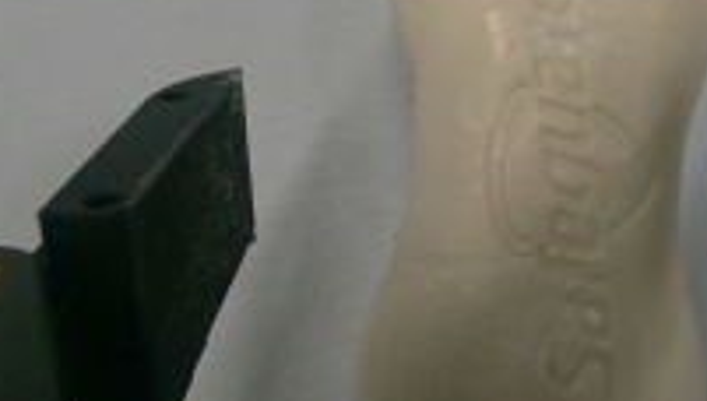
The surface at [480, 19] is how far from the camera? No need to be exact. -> That's 10 cm.
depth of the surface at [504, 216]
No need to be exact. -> Roughly 10 cm.
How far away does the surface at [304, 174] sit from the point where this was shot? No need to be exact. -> Close to 13 cm.
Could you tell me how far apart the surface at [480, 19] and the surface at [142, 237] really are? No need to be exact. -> About 5 cm.
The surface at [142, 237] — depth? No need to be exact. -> It's roughly 8 cm from the lens.
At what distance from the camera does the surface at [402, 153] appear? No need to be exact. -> It's about 13 cm away.
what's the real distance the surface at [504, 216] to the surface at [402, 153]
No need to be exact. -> My estimate is 4 cm.
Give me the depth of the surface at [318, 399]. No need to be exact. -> Roughly 13 cm from the viewpoint.
